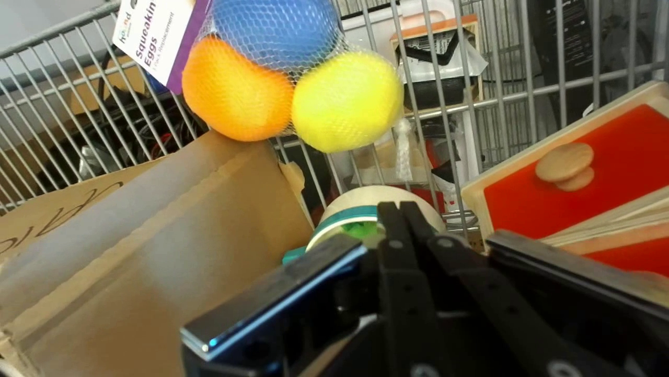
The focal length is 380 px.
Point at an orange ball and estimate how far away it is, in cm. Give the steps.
Location: (238, 93)
Edge pixels: (185, 67), (288, 122)
Size in the image = √((288 - 185)² + (122 - 67)²) = 117 px
True size ≈ 8.2 cm
Depth = focal length · true size / size in the image = 380 · 8.2 / 117 = 26.6 cm
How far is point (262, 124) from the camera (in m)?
0.275
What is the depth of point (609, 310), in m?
0.097
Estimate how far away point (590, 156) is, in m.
0.237
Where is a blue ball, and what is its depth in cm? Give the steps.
Location: (282, 32)
Edge pixels: (219, 35), (337, 35)
Size in the image = 337 - 219 = 118 px
True size ≈ 7.6 cm
Depth = focal length · true size / size in the image = 380 · 7.6 / 118 = 24.5 cm
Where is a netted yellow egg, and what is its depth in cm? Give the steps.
Location: (347, 98)
Edge pixels: (295, 127), (398, 78)
Size in the image = √((398 - 295)² + (127 - 78)²) = 114 px
True size ≈ 8.0 cm
Depth = focal length · true size / size in the image = 380 · 8.0 / 114 = 26.7 cm
